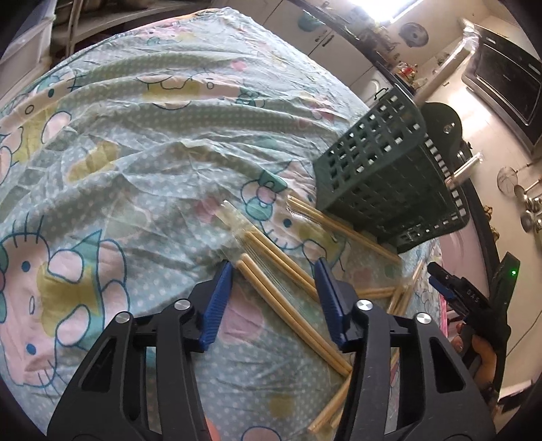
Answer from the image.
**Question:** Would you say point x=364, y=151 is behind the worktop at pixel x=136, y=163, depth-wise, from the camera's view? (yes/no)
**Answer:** Yes

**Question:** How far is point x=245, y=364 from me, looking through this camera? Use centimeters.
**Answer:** 9.7 centimeters from the camera.

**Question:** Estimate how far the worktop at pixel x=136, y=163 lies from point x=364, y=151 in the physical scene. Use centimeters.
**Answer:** approx 16.6 centimeters

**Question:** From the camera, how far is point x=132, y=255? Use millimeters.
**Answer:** 89 millimeters.

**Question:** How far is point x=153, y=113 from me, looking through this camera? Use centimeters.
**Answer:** Looks like 12.3 centimeters.

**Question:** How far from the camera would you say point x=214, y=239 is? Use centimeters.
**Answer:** I'd say 11.9 centimeters.

